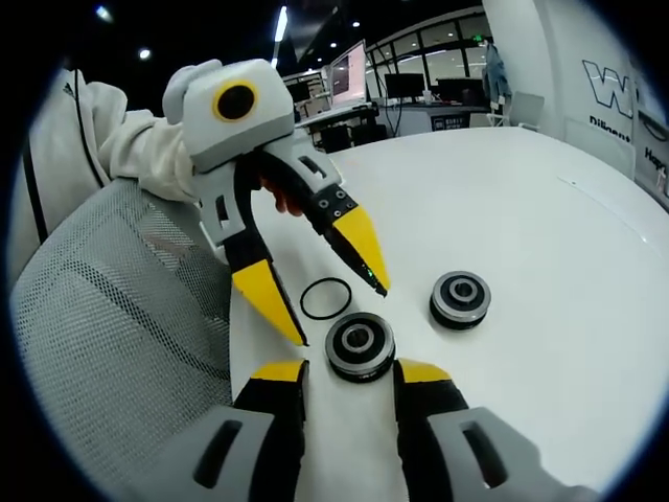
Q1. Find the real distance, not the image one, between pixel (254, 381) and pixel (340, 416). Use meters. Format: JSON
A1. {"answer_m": 0.058}

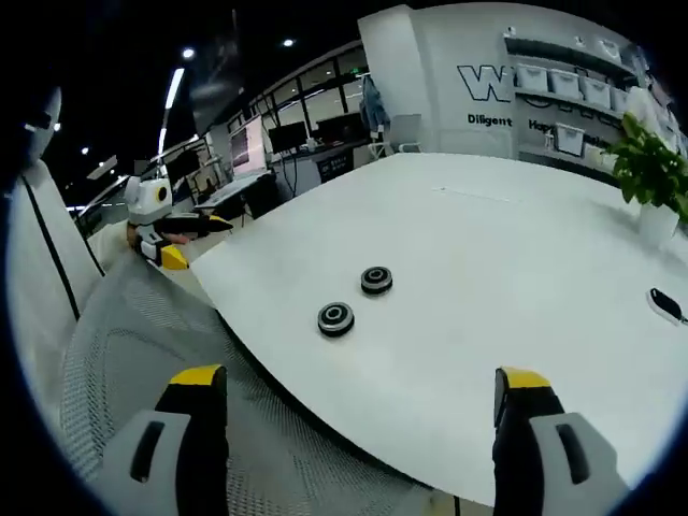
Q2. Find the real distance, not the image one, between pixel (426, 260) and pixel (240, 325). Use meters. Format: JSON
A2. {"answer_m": 0.280}

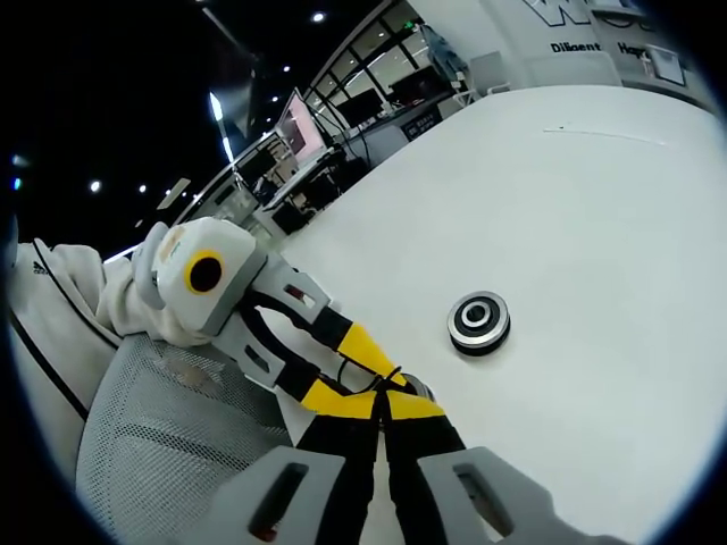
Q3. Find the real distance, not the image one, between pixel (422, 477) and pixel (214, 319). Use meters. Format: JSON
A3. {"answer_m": 0.152}

